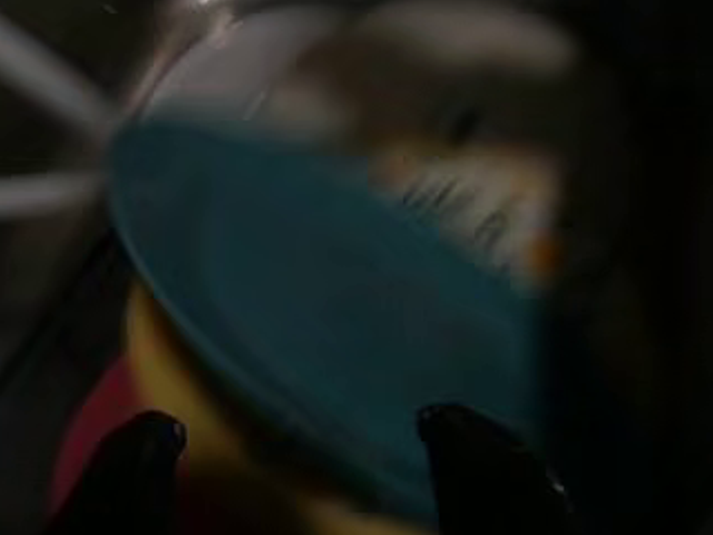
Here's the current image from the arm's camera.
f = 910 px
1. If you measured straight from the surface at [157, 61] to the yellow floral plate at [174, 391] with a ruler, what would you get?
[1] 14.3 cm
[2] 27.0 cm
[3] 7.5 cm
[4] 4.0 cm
[2]
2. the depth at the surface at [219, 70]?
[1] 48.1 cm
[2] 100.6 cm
[1]
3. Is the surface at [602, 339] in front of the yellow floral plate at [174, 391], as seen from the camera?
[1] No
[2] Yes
[1]
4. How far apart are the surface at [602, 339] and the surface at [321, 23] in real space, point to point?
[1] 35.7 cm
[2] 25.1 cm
[2]
